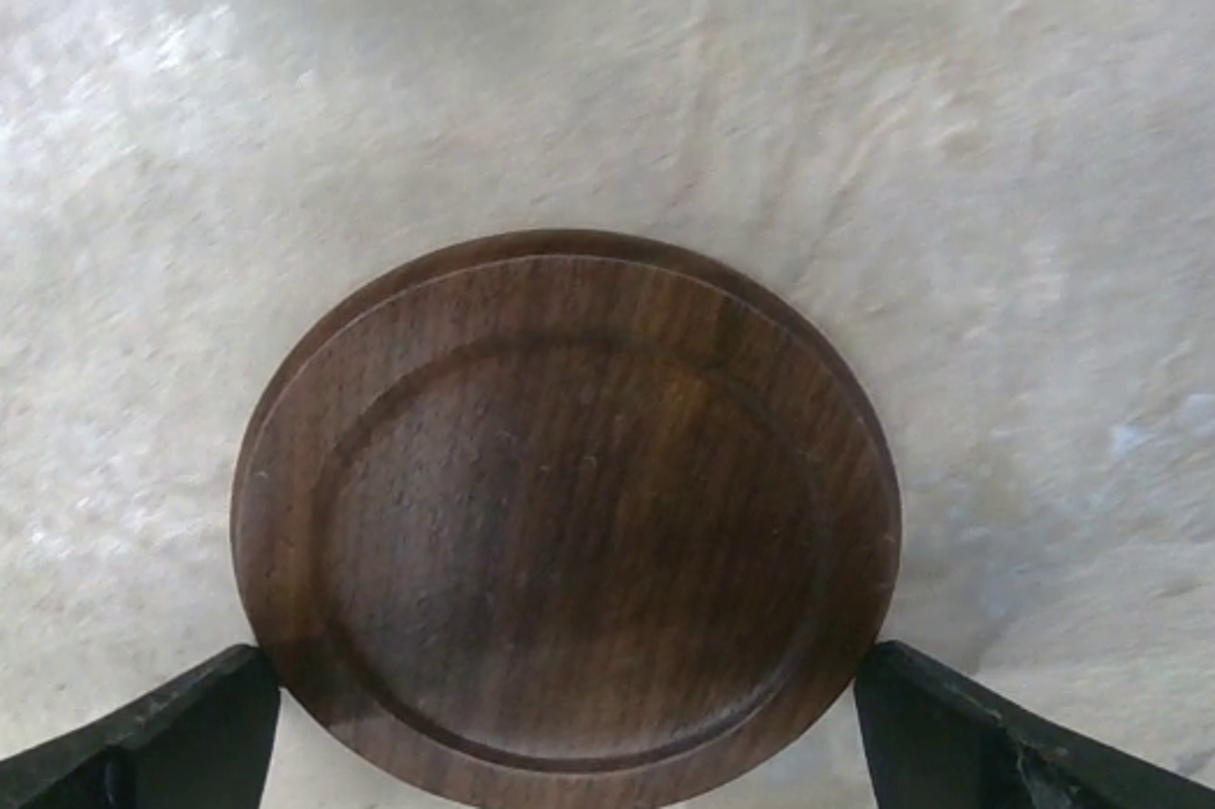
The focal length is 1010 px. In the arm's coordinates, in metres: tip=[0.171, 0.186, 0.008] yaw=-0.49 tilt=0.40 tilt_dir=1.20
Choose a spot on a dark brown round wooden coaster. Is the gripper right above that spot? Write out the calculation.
Dark brown round wooden coaster: at (569, 494)
Going straight down, the gripper lands at: (566, 661)
Error right in the image ≈ 0.001 m
Error up in the image ≈ 0.030 m
Image right, in the arm's axes = (cos(yaw), sin(yaw)) = (cos(-0.49), sin(-0.49)) = (0.882, -0.471)
Image up, in the arm's axes = (-sin(yaw), cos(yaw)) = (0.471, 0.882)
Move = error right × image right + error up × image up = 0.001 × (0.882, -0.471) + 0.030 × (0.471, 0.882) = (0.015, 0.026) m
Target = tip + move = (0.171, 0.186) + (0.015, 0.026) = (0.186, 0.212) m
Distance to move = √(0.015² + 0.026²) = 0.030 m
Lined up (within 0.02 m)? 0.030 ≥ 0.02, so no
